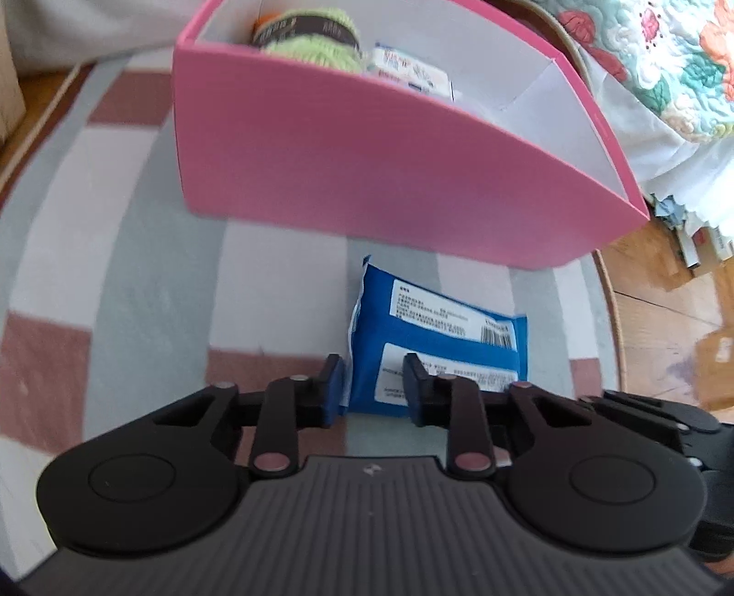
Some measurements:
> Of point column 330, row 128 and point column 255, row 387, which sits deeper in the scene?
point column 255, row 387
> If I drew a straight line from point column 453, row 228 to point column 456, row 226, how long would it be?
0.3cm
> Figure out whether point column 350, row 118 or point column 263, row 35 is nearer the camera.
point column 350, row 118
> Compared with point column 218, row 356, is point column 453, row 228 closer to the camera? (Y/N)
N
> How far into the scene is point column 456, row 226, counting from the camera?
19.3cm
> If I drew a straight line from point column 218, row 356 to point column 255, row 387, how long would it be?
2.3cm
